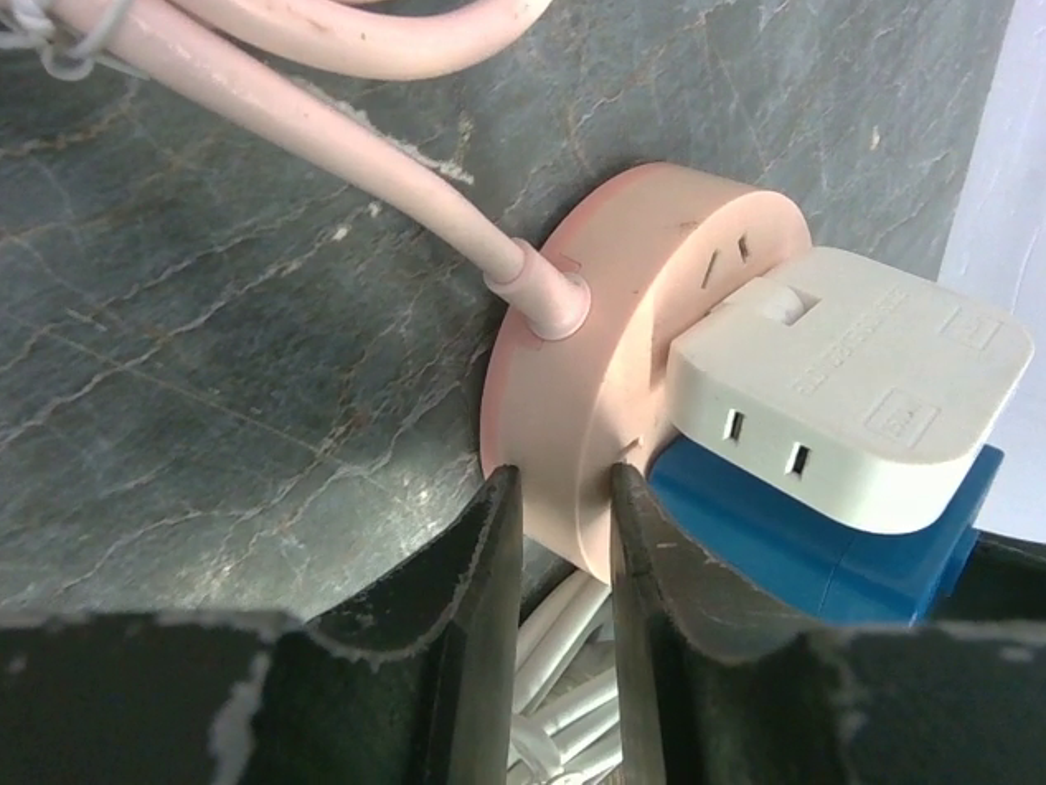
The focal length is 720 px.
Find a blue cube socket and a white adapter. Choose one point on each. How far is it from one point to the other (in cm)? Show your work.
Blue cube socket: at (860, 578), depth ≈ 13.6 cm
White adapter: at (845, 373), depth ≈ 13.2 cm
Offset in the image plane ≈ 3.9 cm
Depth offset = 13.6 - 13.2 = 0.4 cm
Distance = sqrt(offset in the image plane^2 + depth offset^2) = sqrt(3.9^2 + 0.4^2) = 3.9 cm
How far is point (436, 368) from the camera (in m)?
0.140
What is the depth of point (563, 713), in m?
0.182
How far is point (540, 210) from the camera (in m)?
0.146
